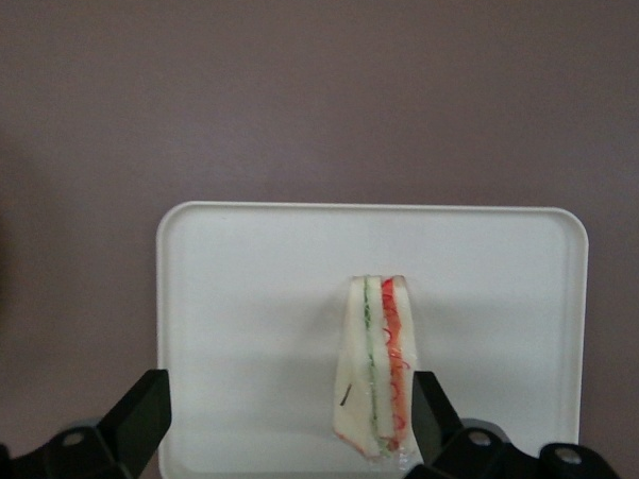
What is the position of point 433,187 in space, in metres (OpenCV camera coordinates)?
(0.100, -0.046, 0.363)

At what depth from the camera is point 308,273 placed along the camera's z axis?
1.192 feet

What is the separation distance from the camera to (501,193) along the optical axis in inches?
14.33

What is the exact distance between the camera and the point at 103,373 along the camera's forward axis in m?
0.367

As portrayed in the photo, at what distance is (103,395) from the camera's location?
368mm

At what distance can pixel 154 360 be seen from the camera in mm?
368

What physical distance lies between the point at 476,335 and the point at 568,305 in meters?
0.087

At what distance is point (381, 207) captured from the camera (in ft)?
1.185

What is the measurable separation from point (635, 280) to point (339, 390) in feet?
0.938

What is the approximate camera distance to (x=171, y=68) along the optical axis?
14.09 inches

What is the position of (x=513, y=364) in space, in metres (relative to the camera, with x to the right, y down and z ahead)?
(0.175, 0.113, 0.367)

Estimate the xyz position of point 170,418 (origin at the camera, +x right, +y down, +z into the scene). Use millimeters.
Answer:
(-55, 67, 153)

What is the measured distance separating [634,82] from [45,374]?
584 mm

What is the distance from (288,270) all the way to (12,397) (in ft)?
0.890

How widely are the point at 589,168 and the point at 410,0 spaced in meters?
0.217

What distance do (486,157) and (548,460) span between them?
312 millimetres

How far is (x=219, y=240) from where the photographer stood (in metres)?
0.361

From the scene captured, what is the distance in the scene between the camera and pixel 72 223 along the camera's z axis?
36.2cm
